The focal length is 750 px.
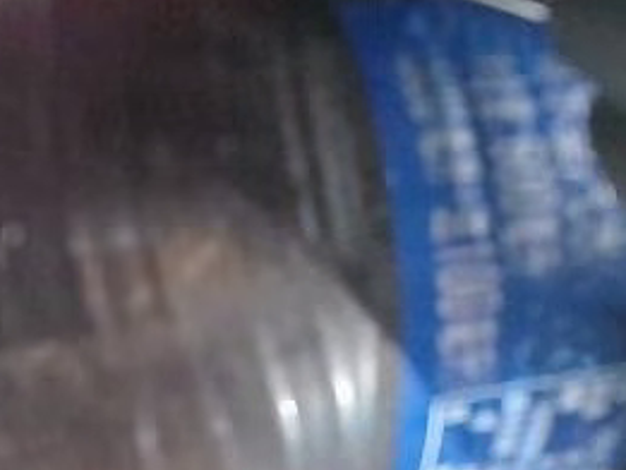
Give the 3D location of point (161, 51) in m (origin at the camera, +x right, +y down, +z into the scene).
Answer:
(-0.012, -0.015, 0.069)

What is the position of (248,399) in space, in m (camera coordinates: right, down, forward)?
(-0.006, 0.014, 0.063)

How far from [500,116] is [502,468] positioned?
0.04 m

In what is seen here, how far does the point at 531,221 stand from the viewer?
0.07m

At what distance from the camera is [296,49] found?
0.07m

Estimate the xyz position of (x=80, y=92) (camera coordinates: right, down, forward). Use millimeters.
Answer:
(-18, -11, 66)

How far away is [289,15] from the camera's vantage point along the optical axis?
0.07 meters

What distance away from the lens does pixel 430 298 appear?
0.07 metres

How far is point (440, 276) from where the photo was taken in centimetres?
6.8

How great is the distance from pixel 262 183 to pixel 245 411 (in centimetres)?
1.9

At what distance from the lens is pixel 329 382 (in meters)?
0.07

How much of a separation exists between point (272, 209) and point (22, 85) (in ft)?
0.07

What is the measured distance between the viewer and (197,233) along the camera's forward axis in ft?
0.21

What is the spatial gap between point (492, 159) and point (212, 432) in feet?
0.12

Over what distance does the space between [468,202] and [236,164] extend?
2.1 cm

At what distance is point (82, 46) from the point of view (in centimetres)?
6.7

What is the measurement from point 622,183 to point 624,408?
0.094 ft

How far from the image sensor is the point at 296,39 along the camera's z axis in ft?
0.24
